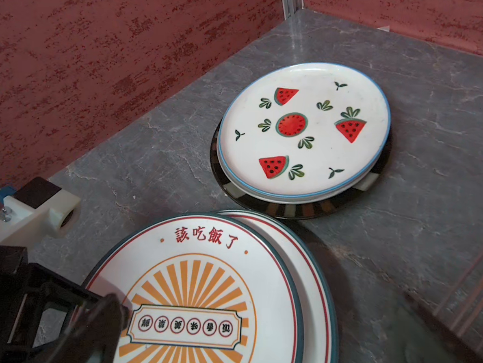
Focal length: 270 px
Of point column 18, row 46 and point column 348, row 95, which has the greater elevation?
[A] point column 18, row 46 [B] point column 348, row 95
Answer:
[A]
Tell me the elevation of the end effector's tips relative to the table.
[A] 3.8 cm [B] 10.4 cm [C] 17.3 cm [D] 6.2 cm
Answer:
[C]
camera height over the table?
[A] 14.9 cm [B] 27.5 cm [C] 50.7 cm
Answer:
[B]
